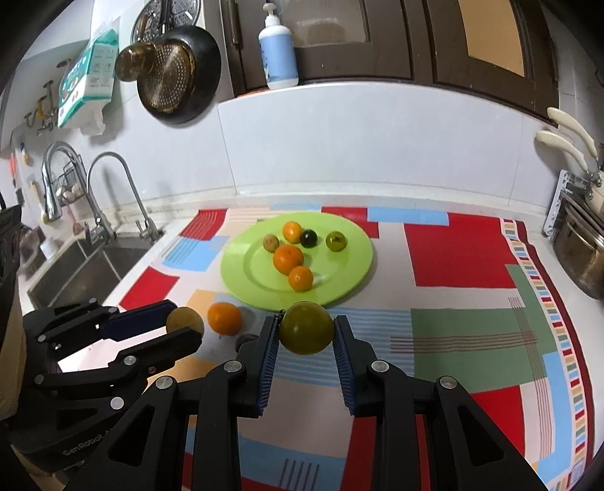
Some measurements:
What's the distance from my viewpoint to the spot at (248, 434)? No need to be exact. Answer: 6 in
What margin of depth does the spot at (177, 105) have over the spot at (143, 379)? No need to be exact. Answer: 9 in
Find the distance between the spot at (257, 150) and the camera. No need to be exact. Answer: 16 in
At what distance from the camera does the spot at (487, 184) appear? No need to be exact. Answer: 13 in
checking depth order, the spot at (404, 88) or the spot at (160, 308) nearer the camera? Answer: the spot at (160, 308)
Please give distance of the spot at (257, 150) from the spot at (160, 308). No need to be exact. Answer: 14 in
